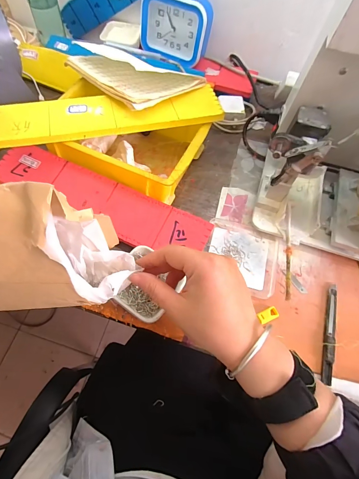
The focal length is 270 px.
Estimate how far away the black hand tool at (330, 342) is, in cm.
34.7
